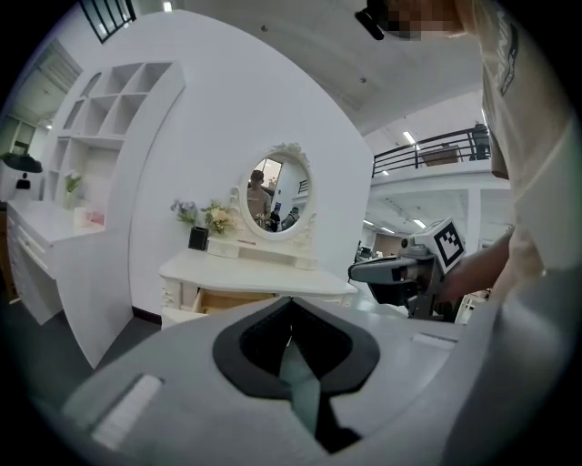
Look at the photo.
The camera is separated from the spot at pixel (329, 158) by one thousand one hundred twenty-seven millimetres.
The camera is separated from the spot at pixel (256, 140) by eight hundred seventy-nine millimetres.
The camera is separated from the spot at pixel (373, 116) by three thousand five hundred forty-eight millimetres.
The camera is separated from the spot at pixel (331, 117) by one thousand one hundred five millimetres.
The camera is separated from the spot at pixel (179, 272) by four hundred forty millimetres.
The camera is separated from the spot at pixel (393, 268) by one hundred sixty-nine millimetres.
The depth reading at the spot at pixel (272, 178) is nine hundred eighty-two millimetres.
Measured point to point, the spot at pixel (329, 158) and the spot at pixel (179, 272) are one thousand three hundred twenty-four millimetres apart.
